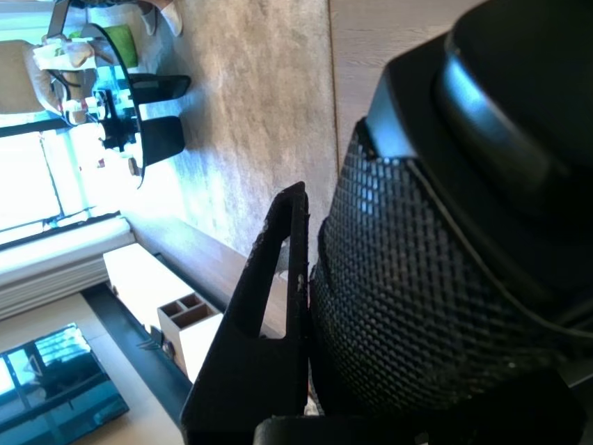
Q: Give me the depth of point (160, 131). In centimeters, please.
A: About 269 centimeters.
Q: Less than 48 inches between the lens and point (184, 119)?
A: No.
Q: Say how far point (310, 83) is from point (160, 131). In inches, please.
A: About 48 inches.
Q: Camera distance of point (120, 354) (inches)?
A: About 135 inches.
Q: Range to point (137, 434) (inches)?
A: About 111 inches.
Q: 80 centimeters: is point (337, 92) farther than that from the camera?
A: Yes.
